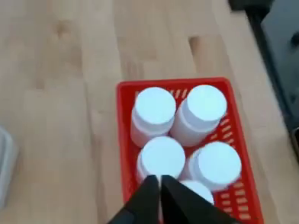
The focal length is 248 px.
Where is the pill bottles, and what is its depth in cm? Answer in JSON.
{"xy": [154, 108], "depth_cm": 21.4}
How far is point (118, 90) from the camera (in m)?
0.24
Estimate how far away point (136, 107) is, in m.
0.21
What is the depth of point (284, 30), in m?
1.40
